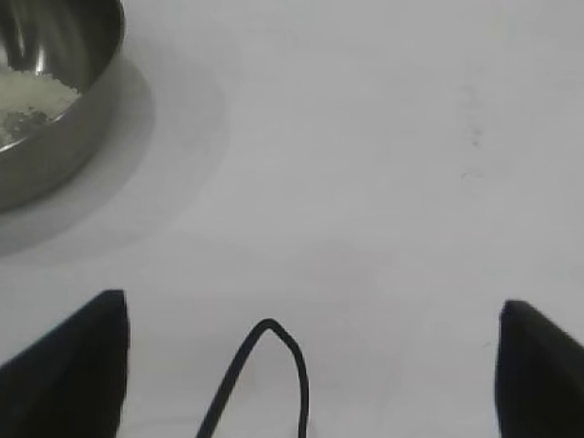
### From where this photo was taken, how far away is the surface at (543, 349), in mm? Return JSON.
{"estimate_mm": 102}

### Quick one: depth of the surface at (448, 328), in mm? Return JSON.
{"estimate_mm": 357}

### Estimate the distance from the camera to the surface at (389, 156). In mm, please. Return JSON.
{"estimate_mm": 433}

### Tell me if the surface at (355, 398) is beyond 400 mm from the camera. Return JSON.
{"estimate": false}

### What depth would a depth sensor at the camera report for the surface at (434, 133), in mm? Return JSON.
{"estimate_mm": 443}

### Checking: how far is the surface at (526, 53) from my camera right now, in mm? Return JSON.
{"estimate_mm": 486}

### How far away from the viewer does the surface at (180, 154) sit, in mm? Return JSON.
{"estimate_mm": 446}

